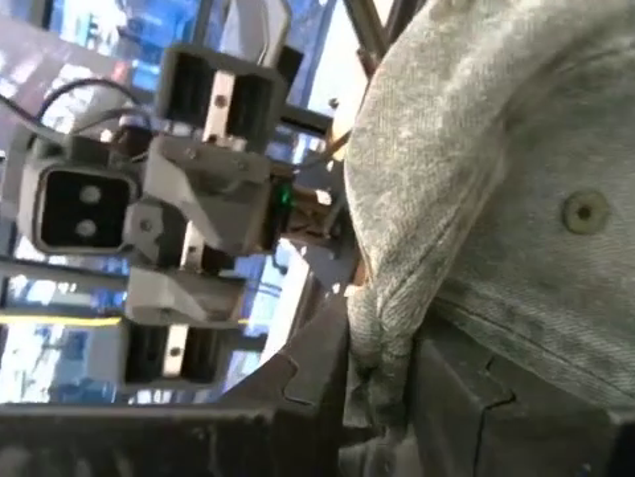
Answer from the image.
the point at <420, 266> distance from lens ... 8.6 cm.
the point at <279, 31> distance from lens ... 68.0 cm.
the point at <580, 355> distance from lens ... 10.3 cm.
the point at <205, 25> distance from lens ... 280.3 cm.
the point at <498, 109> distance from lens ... 9.0 cm.
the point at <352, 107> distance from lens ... 50.1 cm.
